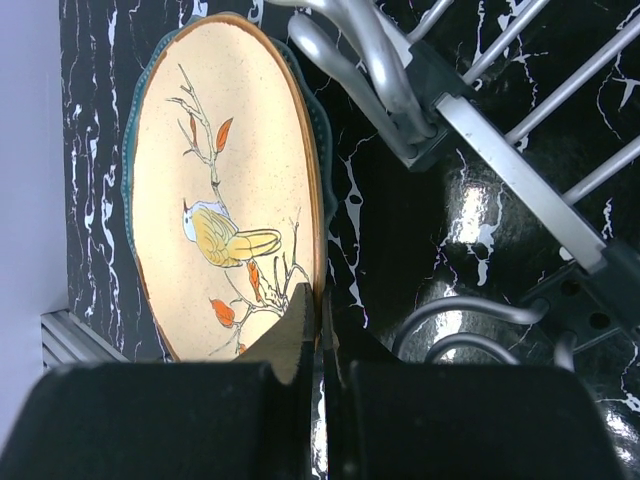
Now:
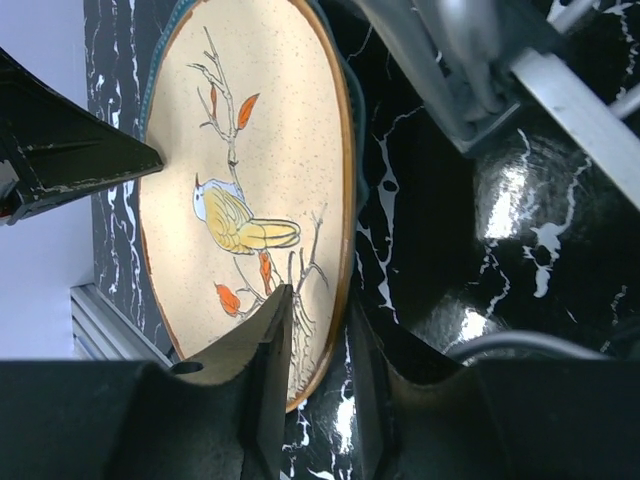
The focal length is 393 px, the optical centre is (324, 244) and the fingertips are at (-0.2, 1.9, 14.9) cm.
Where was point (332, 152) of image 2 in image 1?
[299, 160]
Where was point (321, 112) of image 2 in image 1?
[287, 126]
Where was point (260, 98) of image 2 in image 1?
[234, 121]
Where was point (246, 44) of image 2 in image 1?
[217, 75]
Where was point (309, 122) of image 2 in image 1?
[278, 137]
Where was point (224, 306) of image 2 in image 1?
[220, 319]
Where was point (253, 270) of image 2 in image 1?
[243, 280]
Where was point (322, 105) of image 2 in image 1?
[287, 120]
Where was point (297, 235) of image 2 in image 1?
[278, 240]
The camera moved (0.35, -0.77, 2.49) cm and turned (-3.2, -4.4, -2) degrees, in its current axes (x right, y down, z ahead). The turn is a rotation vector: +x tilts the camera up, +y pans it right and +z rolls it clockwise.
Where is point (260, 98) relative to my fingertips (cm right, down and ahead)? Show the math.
Match in image 1: (234, 121)
Lens distortion: small
Without the rotation = (234, 121) rotated by (3.2, 4.4, 2) degrees = (269, 96)
Disparity in x = 269 - 260 = 9 px, too small to triangulate
Depth by eye ≈ 17.9 cm
Right of the camera = (x - centre x) * depth / focal length = (260 - 324) * 17.9 / 393 = -2.9 cm
Down from the camera = (y - centre y) * depth / focal length = (98 - 244) * 17.9 / 393 = -6.6 cm
From the fingertips = (right, down, depth) - fingertips = (-2.9, -6.6, 17.9) - (-0.2, 1.9, 14.9) = (-2.7, -8.5, 3.0) cm
Between the fingers? no
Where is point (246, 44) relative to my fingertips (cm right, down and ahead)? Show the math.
Match in image 1: (217, 75)
Lens distortion: small
Without the rotation = (217, 75) rotated by (3.2, 4.4, 2) degrees = (253, 48)
Disparity in x = 253 - 246 = 7 px, too small to triangulate
Depth by eye ≈ 17.9 cm
Right of the camera = (x - centre x) * depth / focal length = (246 - 324) * 17.9 / 393 = -3.6 cm
Down from the camera = (y - centre y) * depth / focal length = (44 - 244) * 17.9 / 393 = -9.1 cm
From the fingertips = (right, down, depth) - fingertips = (-3.6, -9.1, 17.9) - (-0.2, 1.9, 14.9) = (-3.4, -11.0, 3.0) cm
Between the fingers? no
